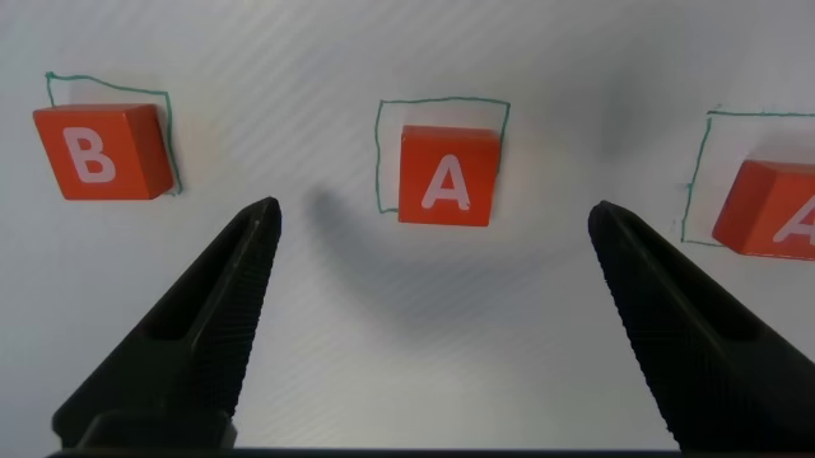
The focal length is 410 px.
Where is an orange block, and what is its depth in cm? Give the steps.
Pixel: (103, 144)
Edges: (103, 104), (103, 199)
Span in pixels = 199 - 104 = 95 px
Physical span ≈ 3.0 cm
Distance from the camera = focal length · physical span / span in pixels = 410 · 3.0 / 95 = 12.9 cm
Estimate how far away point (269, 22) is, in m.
0.12
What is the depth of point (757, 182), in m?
0.13
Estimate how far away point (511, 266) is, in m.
0.16
